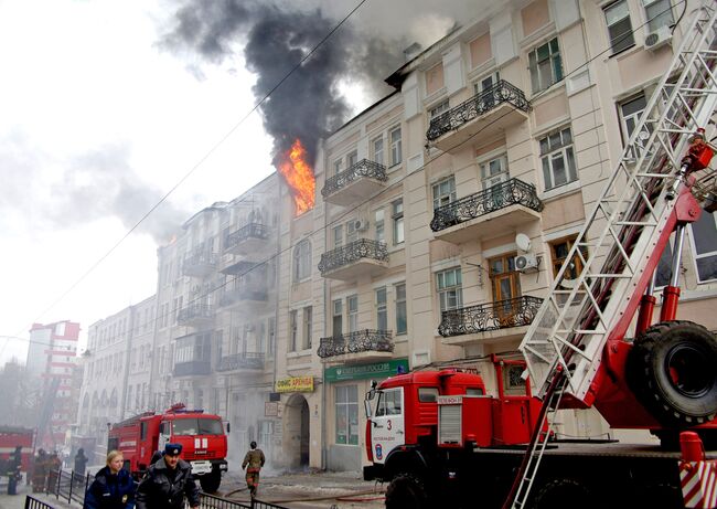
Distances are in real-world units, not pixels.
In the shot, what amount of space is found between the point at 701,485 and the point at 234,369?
24718 mm

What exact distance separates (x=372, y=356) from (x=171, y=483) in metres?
13.5

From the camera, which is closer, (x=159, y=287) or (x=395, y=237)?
(x=395, y=237)

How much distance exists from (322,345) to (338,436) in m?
3.74

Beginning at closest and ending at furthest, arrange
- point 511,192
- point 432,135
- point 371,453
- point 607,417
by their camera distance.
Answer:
point 607,417 → point 371,453 → point 511,192 → point 432,135

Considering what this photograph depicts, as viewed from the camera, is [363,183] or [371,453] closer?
[371,453]

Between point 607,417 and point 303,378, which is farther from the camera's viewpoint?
point 303,378

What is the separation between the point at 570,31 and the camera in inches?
627

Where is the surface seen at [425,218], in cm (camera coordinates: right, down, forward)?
(250, -136, 1944)

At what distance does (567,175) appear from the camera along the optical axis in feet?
50.4

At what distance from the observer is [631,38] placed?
1448cm

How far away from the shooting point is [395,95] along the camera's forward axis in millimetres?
22094

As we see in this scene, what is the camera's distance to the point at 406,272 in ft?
64.7

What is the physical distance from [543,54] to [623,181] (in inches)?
226

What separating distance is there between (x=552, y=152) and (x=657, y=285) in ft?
17.4

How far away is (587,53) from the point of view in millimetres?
15328

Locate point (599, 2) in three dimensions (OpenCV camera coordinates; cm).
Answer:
(713, -744, 1537)

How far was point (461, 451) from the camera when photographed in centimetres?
850

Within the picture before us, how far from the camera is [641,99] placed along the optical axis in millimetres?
14070

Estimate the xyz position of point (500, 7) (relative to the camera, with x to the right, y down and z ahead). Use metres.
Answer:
(4.88, -8.51, 17.89)

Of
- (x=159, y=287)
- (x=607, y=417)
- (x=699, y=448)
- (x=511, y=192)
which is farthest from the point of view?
(x=159, y=287)

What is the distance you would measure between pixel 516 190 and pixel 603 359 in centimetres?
1009

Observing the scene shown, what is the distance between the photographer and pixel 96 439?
45406mm
